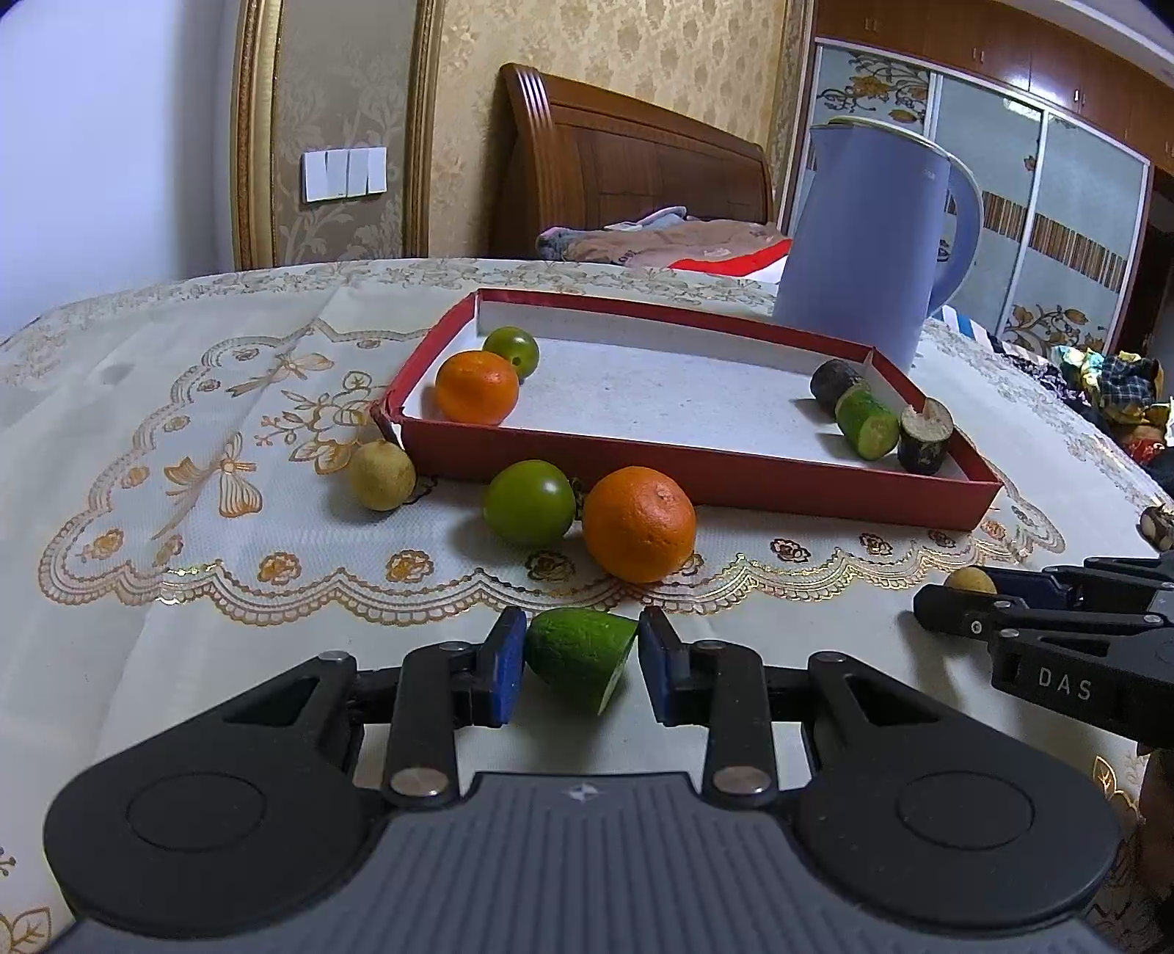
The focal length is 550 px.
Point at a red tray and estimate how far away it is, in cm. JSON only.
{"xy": [706, 398], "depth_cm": 34.1}
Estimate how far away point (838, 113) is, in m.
2.62
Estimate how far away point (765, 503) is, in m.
0.24
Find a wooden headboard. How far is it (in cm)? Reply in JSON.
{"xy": [596, 157], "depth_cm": 123.3}
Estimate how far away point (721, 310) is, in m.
0.53
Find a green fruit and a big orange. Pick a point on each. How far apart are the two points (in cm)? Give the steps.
Green fruit: at (527, 508), depth: about 20.1 cm
Big orange: at (637, 518), depth: about 18.7 cm
Offset in the image plane: about 3.9 cm
Depth offset = 20.1 - 18.7 = 1.4 cm
Straight-line distance = sqrt(offset in the image plane^2 + depth offset^2) = sqrt(3.9^2 + 1.4^2) = 4.1 cm
